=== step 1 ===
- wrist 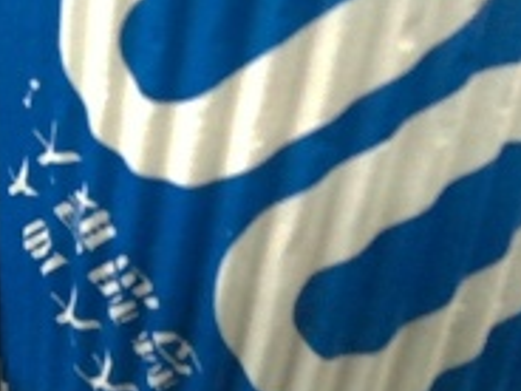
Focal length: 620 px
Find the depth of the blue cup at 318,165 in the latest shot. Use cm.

Depth: 5.1 centimeters.

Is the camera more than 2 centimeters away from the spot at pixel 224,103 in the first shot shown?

yep

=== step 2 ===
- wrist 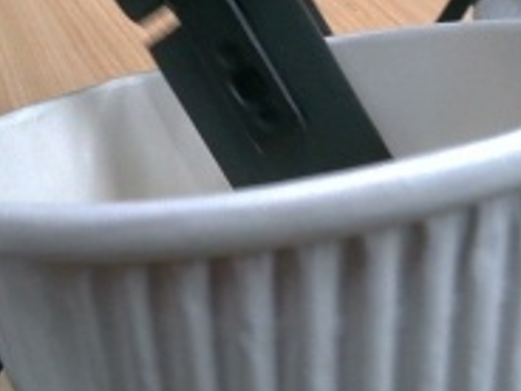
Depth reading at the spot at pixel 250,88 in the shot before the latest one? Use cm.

It's roughly 4.9 centimeters from the lens.

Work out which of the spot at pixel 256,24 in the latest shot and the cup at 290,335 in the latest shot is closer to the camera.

The cup at 290,335 in the latest shot is closer.

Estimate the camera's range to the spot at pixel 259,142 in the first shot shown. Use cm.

Approximately 5.0 centimeters.

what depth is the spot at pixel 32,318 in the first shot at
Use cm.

Somewhere near 6.1 centimeters.

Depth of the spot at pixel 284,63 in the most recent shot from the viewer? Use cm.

Its depth is about 8.1 centimeters.

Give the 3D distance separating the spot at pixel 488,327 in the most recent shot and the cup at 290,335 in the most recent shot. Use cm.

1.7 centimeters

